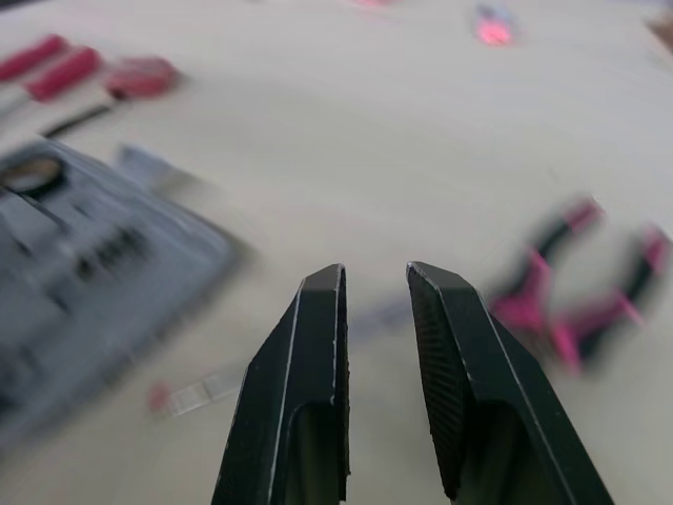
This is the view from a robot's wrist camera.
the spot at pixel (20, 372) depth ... 0.18 m.
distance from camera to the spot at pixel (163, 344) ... 0.19 m.
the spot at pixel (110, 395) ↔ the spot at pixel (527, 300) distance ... 0.18 m.
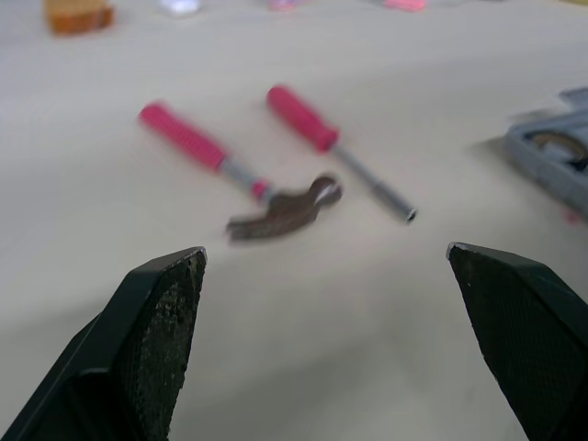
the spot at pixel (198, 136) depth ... 0.25 m.
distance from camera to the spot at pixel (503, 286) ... 0.08 m.
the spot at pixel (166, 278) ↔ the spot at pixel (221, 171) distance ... 0.17 m.
